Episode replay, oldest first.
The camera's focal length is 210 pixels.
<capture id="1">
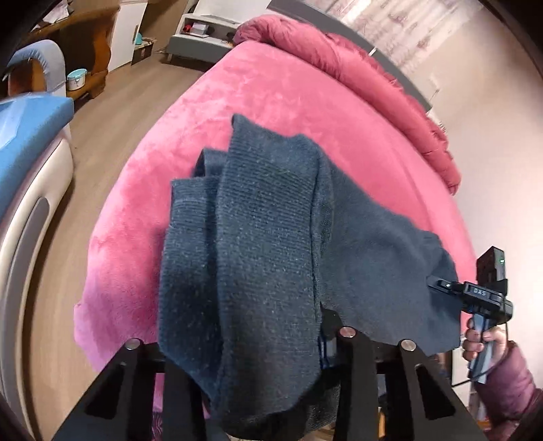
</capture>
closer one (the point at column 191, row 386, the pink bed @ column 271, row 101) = the point at column 191, row 386
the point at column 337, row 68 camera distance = 68 cm
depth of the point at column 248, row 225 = 8 cm
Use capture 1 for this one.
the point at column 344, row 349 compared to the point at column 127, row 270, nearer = the point at column 344, row 349
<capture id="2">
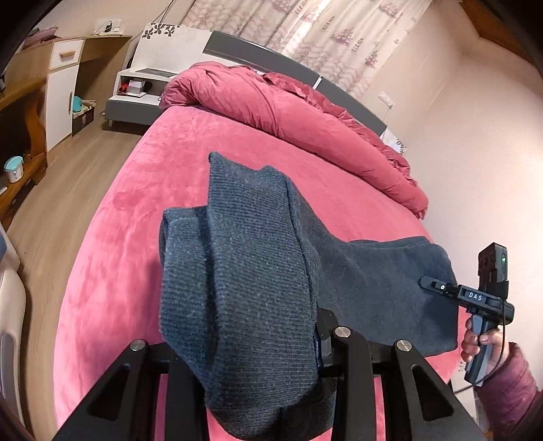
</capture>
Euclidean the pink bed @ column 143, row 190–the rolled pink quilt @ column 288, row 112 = 67 cm
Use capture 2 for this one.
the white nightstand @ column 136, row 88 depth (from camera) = 101 cm
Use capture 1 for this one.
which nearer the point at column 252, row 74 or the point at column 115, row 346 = the point at column 115, row 346
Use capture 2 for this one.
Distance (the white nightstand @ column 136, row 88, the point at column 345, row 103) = 179 cm
